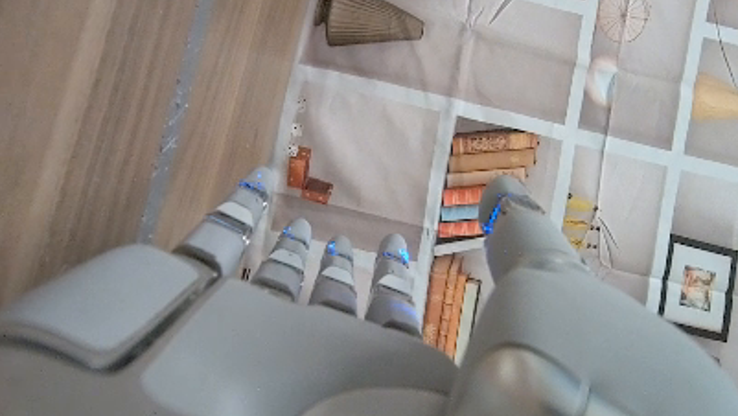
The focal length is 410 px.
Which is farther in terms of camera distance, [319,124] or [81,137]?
[319,124]

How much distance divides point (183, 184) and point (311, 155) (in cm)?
25.0

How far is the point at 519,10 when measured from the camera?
522mm

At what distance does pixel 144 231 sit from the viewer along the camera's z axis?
223 mm

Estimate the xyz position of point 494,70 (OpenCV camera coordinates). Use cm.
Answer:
(15.6, -15.9, 51.8)

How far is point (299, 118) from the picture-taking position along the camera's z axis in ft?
1.64

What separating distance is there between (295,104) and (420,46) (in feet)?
0.55

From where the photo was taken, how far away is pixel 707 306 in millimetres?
535

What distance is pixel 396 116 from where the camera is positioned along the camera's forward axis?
1.671ft

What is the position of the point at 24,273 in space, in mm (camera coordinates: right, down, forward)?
(-123, 22, 143)

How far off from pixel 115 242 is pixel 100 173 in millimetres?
37

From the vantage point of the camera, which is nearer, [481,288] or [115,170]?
[115,170]

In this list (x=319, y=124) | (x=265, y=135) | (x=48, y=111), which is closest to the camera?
(x=48, y=111)

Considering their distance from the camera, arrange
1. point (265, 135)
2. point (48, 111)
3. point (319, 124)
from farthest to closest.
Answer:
point (319, 124) > point (265, 135) > point (48, 111)

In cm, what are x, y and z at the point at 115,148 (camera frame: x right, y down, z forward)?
(-11.4, -2.5, 18.0)

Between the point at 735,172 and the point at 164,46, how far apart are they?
2.176 feet

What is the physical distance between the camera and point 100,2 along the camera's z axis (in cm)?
15.2

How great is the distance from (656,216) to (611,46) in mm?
206

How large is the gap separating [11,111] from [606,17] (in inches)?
23.96

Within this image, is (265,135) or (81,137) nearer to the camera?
(81,137)

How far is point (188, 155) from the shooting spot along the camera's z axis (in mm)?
258

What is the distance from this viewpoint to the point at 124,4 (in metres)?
0.17

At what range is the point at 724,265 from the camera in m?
0.54
